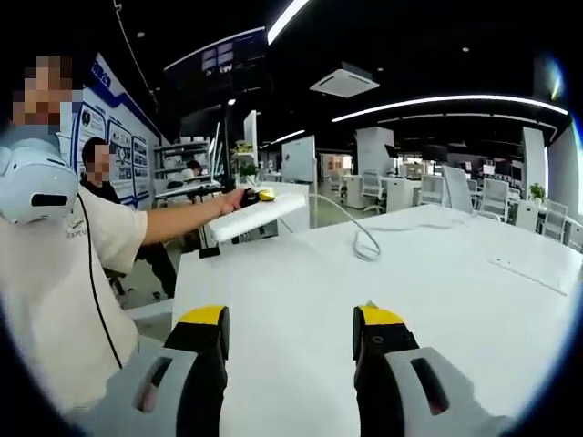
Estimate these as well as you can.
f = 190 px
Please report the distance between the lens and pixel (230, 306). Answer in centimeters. I'd say 23.4 cm.
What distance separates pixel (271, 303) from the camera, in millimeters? Close to 242 mm.
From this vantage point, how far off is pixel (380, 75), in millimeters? Pixel (380, 75) sits about 2404 mm away.
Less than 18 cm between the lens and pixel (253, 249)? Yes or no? No
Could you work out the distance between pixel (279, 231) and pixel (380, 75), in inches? Around 127.6 in.
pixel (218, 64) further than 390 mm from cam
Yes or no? Yes
